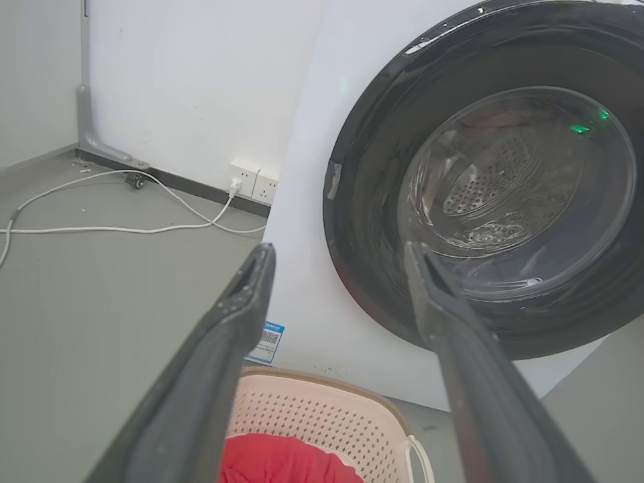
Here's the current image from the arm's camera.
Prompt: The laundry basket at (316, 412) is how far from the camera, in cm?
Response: 55.4

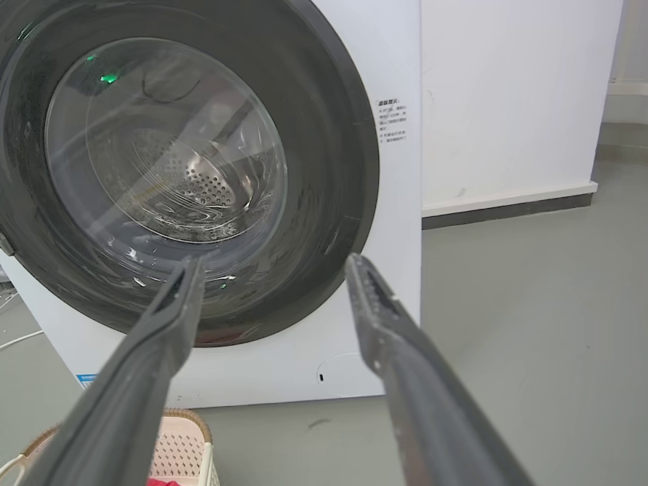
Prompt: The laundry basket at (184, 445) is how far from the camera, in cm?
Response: 51.8

